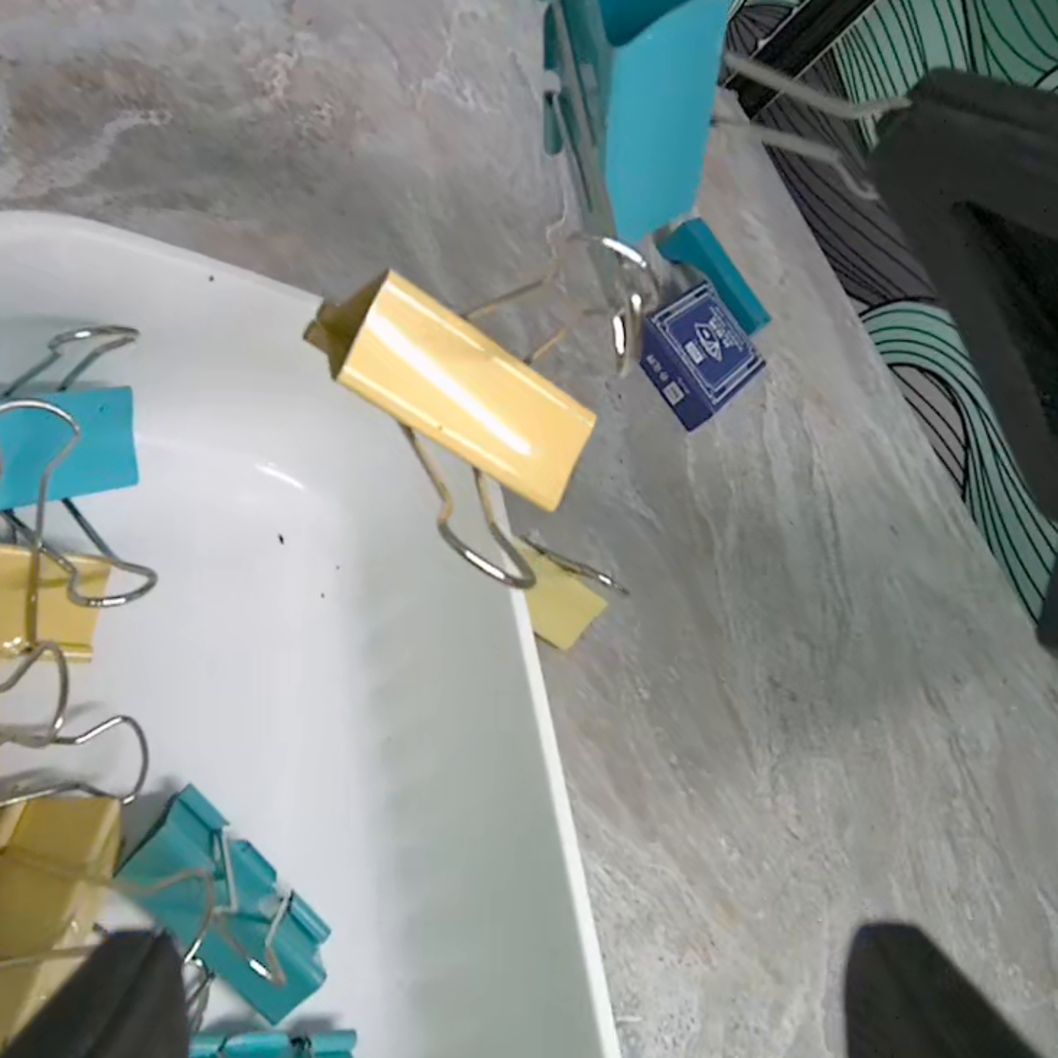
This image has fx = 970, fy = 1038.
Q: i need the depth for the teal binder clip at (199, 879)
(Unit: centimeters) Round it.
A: Approximately 22 centimeters.
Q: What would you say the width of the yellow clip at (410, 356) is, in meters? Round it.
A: Approximately 0.02 meters.
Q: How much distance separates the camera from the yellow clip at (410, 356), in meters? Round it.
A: Approximately 0.16 meters.
